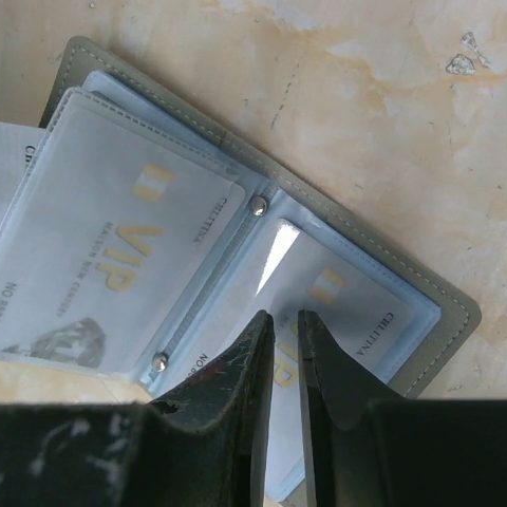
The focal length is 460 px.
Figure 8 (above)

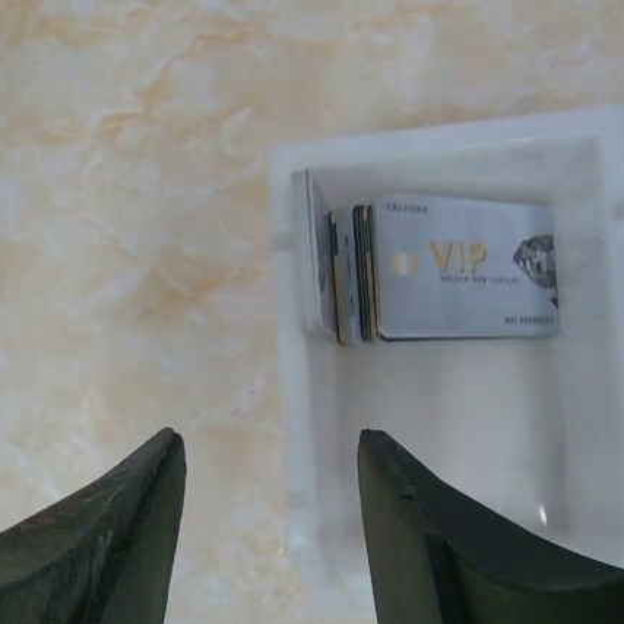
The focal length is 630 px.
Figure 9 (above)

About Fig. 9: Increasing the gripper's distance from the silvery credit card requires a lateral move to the left.
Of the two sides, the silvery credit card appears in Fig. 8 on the left.
